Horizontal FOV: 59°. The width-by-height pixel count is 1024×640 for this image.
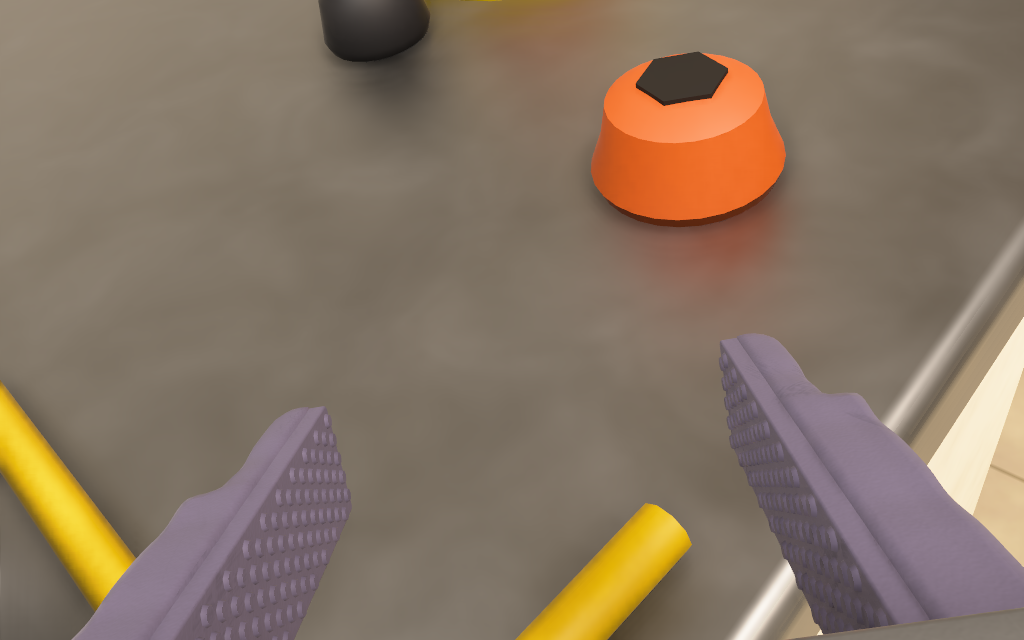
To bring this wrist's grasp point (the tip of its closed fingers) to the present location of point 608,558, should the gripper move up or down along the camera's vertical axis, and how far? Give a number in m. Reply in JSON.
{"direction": "down", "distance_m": 0.036}

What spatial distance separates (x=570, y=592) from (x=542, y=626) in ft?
0.036

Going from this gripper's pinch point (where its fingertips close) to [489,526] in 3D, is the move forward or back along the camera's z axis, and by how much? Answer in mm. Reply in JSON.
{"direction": "forward", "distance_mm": 65}

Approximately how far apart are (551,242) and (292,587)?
19.8cm

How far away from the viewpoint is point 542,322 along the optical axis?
11.80 inches

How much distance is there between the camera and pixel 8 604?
0.261m

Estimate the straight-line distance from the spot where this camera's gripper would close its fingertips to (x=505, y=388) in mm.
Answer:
99

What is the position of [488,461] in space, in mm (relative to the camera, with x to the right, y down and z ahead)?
(-7, 42, 265)

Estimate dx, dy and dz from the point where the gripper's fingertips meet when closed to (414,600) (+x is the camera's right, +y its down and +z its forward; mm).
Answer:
(-29, 52, 54)

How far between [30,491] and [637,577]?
18.3 cm

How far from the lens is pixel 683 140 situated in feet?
0.986

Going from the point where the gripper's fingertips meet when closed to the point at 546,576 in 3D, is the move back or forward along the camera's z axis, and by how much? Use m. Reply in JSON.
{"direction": "forward", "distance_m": 0.052}

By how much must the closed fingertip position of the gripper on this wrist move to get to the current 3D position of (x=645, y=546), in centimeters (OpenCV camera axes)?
(2.9, 3.4, 3.6)

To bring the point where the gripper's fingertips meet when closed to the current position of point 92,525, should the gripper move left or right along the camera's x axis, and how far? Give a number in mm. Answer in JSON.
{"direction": "left", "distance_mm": 124}

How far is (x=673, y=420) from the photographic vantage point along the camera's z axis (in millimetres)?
263

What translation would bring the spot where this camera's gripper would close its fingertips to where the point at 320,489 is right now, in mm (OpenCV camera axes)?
(-40, 11, -12)

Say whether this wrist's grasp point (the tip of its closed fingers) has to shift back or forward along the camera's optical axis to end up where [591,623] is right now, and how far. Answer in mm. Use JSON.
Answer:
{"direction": "forward", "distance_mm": 26}

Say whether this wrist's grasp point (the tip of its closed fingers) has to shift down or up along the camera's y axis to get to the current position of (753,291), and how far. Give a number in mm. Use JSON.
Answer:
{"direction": "up", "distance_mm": 31}

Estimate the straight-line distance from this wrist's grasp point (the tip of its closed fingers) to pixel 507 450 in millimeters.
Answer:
84

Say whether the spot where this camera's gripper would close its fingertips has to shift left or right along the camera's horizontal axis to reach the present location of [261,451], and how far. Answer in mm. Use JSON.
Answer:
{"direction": "left", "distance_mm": 49}
